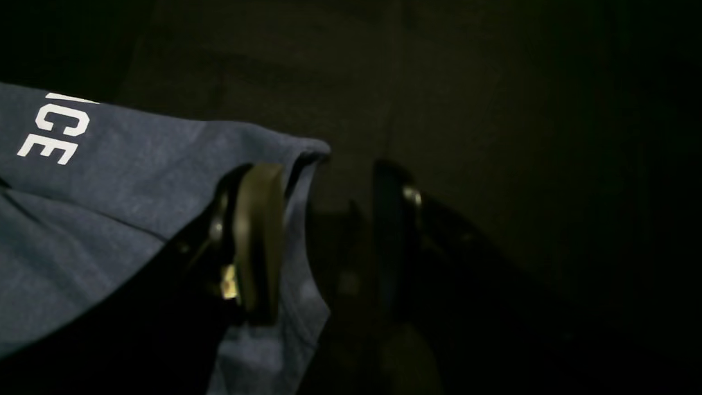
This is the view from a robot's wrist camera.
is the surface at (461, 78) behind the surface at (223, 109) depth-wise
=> Yep
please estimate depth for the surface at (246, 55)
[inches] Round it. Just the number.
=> 13
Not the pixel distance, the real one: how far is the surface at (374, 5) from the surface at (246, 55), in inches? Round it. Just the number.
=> 6
